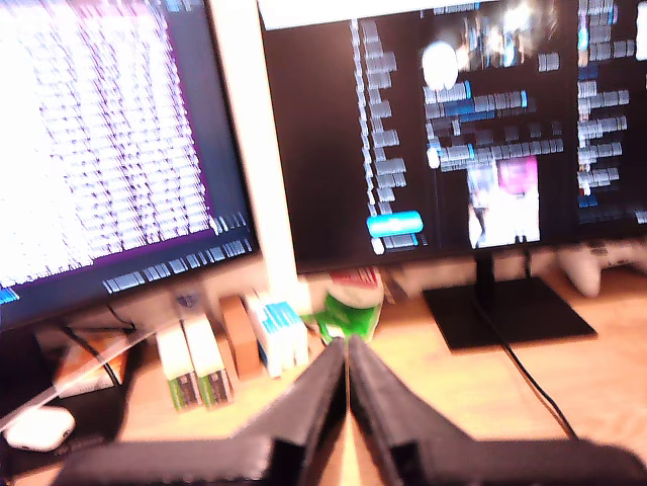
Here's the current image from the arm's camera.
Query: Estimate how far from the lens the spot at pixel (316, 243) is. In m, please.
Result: 0.567 metres
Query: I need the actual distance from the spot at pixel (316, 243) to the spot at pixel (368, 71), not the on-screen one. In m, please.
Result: 0.208 metres
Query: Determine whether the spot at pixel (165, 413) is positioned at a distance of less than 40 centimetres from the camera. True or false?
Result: false
